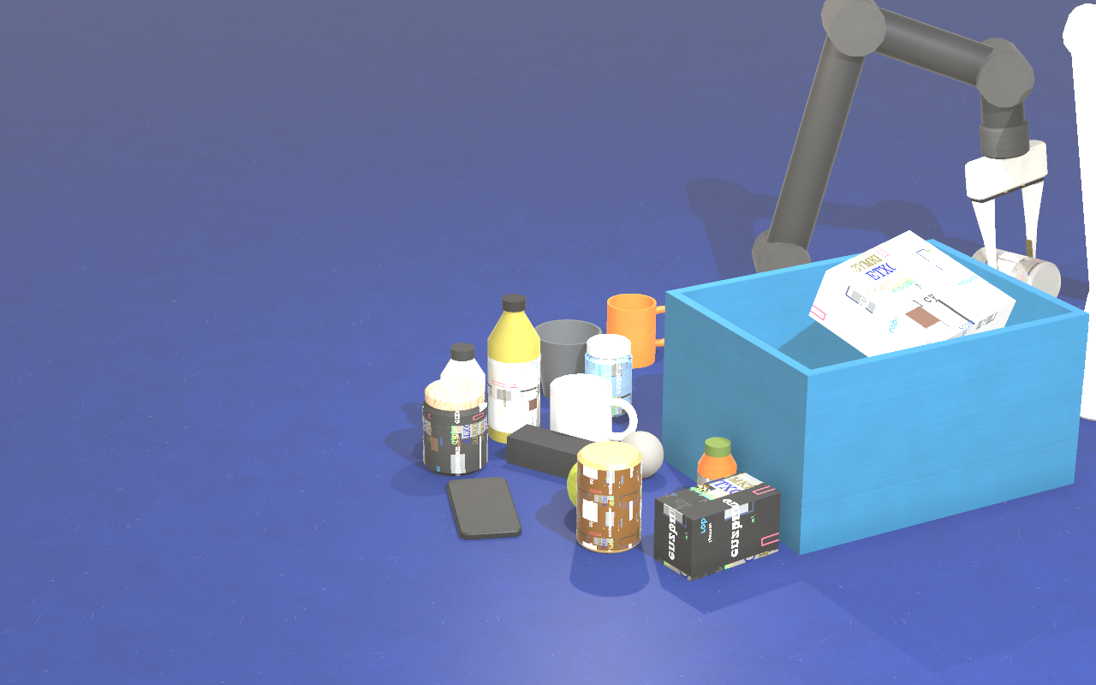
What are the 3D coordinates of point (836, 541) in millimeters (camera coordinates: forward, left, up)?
(2723, -330, -227)

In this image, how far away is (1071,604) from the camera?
102.16 inches

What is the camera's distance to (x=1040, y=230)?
3.745 meters

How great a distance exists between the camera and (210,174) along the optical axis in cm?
400.1

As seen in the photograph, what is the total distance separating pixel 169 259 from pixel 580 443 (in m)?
0.974

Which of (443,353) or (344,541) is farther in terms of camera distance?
(443,353)

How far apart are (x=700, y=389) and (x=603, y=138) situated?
4.701 feet

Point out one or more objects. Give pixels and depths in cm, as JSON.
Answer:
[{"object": "box", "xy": [906, 298], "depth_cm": 278.4}]

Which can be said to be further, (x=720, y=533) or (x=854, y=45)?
(x=854, y=45)

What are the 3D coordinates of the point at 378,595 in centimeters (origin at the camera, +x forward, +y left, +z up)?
(260.8, 18.6, -27.7)

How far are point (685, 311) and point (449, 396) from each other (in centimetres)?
30.2

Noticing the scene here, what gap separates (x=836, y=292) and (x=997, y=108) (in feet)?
1.790

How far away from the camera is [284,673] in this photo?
8.037 ft

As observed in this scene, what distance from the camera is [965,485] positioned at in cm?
279.3

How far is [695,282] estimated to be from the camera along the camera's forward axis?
352.5 centimetres

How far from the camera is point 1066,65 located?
466.1 cm

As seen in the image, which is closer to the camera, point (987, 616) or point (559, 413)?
point (987, 616)

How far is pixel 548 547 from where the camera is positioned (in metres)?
2.717
